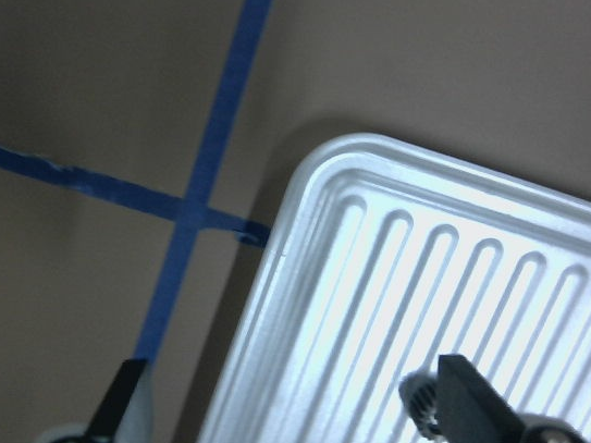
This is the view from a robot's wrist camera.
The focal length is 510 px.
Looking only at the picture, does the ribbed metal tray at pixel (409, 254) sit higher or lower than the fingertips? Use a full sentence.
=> The ribbed metal tray at pixel (409, 254) is higher in the picture.
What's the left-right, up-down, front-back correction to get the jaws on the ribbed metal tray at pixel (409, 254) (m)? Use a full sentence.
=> The move that takes the tool tip to the ribbed metal tray, in its own frame, is 0.052 meters to the right, 0.026 meters up and 0.051 meters forward.
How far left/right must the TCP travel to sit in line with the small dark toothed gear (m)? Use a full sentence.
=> Relative to the jaws, the side-to-side position of the small dark toothed gear is 0.059 meters to the right.
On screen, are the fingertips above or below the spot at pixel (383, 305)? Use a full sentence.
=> In the camera image, the fingertips are below the spot at pixel (383, 305).
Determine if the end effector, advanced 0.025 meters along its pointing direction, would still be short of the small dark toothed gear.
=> Yes
